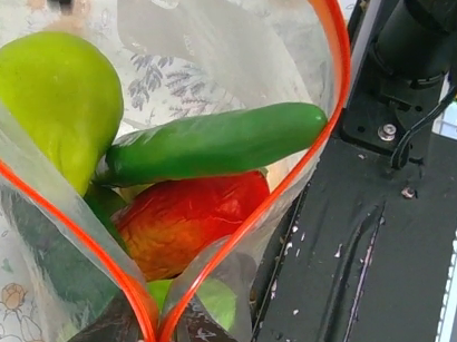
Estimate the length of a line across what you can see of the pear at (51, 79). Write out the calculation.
Physical span ≈ 6.4 cm
Edge pixels: (17, 39), (109, 145)
Span in the image = sqrt((109 - 17)^2 + (145 - 39)^2) = 140 px
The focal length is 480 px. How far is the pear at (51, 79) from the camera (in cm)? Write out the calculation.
Depth = focal length * physical span / span in the image = 480 * 6.4 / 140 = 21.9 cm
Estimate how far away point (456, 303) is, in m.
0.346
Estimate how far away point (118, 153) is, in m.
0.219
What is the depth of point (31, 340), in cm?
33.4
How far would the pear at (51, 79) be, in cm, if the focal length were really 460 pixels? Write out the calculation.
Depth = focal length * physical span / span in the image = 460 * 6.4 / 140 = 21.0 cm
